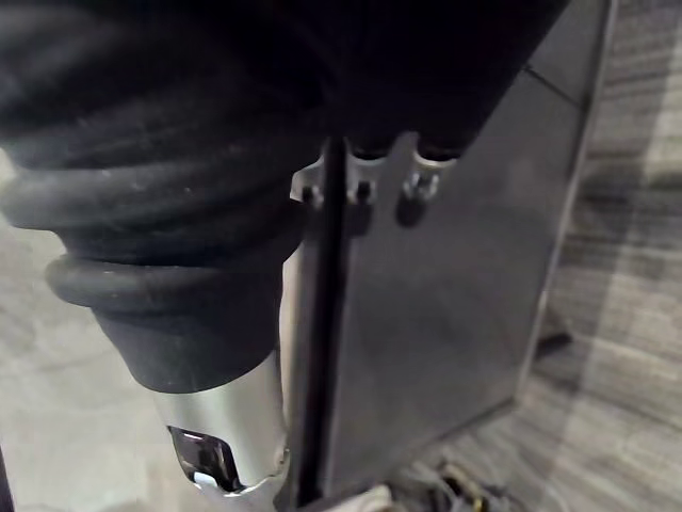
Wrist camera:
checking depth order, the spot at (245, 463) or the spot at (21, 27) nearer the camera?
The spot at (21, 27) is the nearer one.

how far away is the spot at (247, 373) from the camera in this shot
Approximately 7.3 centimetres.

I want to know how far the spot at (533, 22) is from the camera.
Looks like 6.0 centimetres.

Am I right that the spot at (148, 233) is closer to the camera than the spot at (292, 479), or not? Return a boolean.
true

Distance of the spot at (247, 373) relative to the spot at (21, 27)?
Somewhere around 6.6 centimetres.

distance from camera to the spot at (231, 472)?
Looks like 8.2 centimetres.

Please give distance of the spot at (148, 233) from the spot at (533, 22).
They're about 8.0 centimetres apart.

